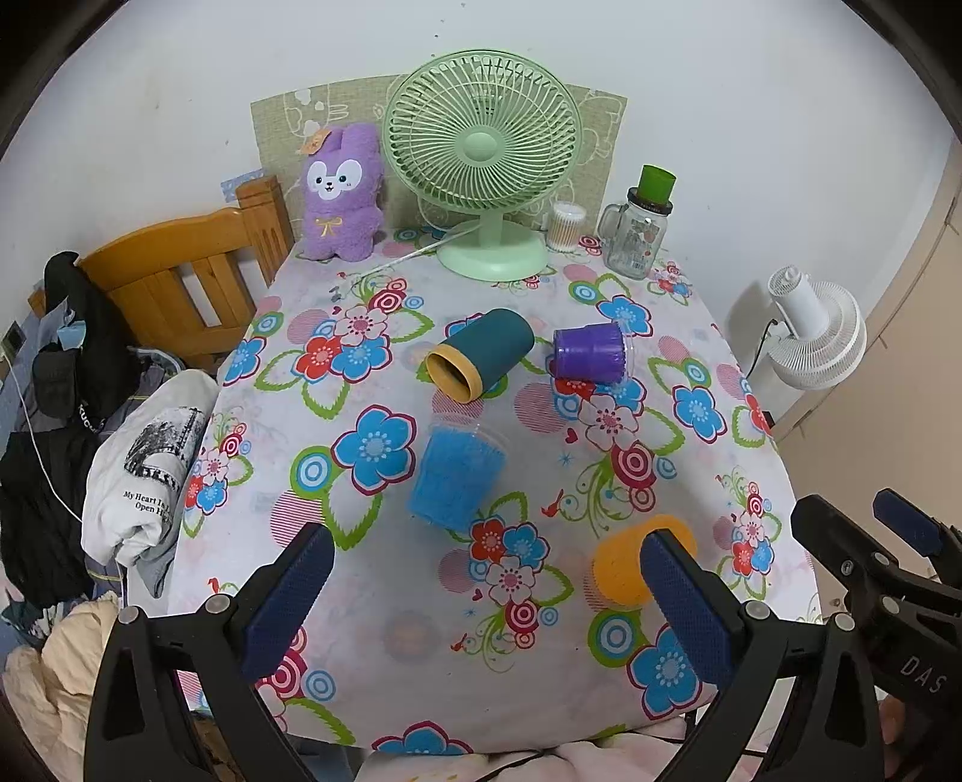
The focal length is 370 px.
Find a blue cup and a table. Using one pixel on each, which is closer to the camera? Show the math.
Blue cup: at (454, 476), depth ~ 28.2 cm
Table: at (421, 289), depth ~ 49.6 cm
Comparison: 28.2 < 49.6
Answer: blue cup
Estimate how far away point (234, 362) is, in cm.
40.7
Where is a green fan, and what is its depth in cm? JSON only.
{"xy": [481, 157], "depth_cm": 32.1}
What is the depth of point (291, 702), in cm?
21.2
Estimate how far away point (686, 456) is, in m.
0.370
